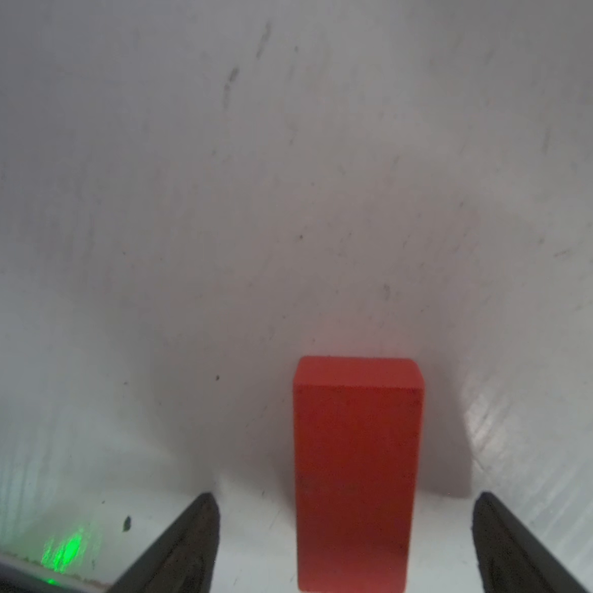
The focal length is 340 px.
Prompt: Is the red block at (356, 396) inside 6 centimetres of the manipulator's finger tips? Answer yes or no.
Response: Yes

